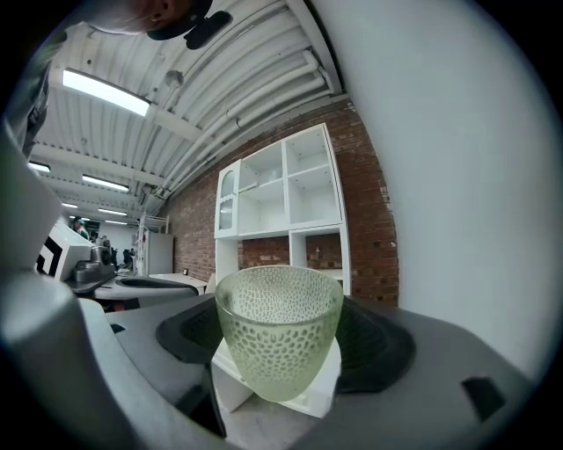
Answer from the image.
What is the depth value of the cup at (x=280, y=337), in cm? Roughly 4.7 cm.
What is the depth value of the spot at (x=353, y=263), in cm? Roughly 81.2 cm.
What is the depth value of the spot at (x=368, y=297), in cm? Roughly 72.5 cm.
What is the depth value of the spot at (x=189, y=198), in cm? Roughly 216.9 cm.
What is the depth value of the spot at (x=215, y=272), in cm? Roughly 147.2 cm.
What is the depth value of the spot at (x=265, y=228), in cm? Roughly 111.9 cm.
